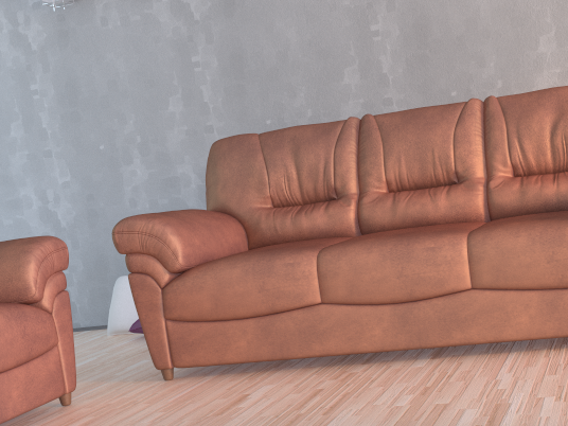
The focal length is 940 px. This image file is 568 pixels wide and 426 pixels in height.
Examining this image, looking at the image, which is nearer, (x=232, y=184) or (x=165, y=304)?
(x=165, y=304)

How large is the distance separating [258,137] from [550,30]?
64.2 inches

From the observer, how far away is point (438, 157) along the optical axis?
395 centimetres

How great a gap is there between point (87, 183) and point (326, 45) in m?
1.67

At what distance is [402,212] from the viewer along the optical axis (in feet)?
12.8

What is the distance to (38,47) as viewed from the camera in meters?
5.78

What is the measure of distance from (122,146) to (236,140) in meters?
1.44

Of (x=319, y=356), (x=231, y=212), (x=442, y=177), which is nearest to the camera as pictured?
(x=319, y=356)

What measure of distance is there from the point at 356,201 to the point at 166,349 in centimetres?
103

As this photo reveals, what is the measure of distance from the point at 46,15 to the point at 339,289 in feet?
10.4

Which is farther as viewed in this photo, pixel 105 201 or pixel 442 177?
pixel 105 201

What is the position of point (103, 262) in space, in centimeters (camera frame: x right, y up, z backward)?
(-107, -30, -574)

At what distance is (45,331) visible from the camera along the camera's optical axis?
335 centimetres

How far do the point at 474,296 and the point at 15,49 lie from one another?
144 inches

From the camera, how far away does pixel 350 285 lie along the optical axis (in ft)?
11.1

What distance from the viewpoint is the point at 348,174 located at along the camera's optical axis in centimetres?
410

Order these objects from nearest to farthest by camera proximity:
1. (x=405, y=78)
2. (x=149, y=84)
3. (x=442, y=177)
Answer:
(x=442, y=177)
(x=405, y=78)
(x=149, y=84)

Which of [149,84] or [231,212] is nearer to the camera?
[231,212]

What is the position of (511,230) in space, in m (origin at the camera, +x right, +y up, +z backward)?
(0.79, -0.06, -3.21)

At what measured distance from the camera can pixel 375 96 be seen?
5.10 metres

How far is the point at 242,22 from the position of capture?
5.33m

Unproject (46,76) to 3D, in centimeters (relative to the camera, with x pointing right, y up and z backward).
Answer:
(-139, 79, -578)

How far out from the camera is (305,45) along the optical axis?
522cm
